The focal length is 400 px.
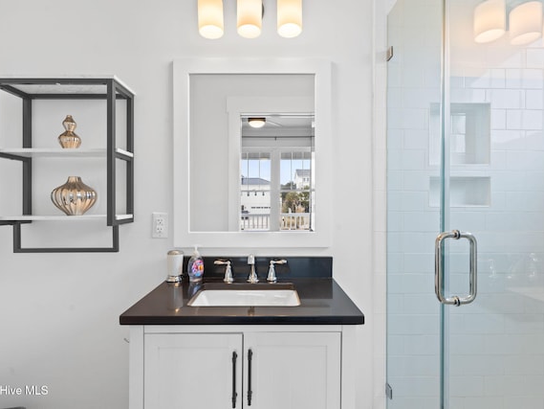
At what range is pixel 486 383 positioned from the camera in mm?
1146

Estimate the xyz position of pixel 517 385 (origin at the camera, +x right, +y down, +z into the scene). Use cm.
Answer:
(63, 46, 103)

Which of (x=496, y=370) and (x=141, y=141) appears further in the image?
(x=141, y=141)

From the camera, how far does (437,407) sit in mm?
1409

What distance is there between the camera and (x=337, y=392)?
51.3 inches

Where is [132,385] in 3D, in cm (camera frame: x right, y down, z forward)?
(-45, 58, 128)

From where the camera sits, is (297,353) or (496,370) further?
(297,353)

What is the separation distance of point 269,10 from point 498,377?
5.73ft

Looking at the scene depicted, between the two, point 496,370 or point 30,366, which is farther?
point 30,366

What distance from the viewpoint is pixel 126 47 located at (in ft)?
6.26

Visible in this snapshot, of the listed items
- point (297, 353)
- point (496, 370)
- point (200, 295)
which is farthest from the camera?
point (200, 295)

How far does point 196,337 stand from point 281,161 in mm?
926

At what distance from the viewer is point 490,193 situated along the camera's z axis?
3.72ft

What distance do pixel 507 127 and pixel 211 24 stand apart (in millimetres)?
1319

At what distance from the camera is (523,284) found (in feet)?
3.35

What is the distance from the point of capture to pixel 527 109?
3.27 feet

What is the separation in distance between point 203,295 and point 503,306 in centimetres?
111

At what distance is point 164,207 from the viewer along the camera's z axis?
6.29ft

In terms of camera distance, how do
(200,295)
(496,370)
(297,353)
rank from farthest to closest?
1. (200,295)
2. (297,353)
3. (496,370)

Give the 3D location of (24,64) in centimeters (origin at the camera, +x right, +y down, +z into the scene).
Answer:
(-119, -67, 189)

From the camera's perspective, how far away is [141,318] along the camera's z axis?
1.28 meters

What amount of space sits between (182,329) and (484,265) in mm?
953

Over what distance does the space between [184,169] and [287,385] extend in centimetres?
106
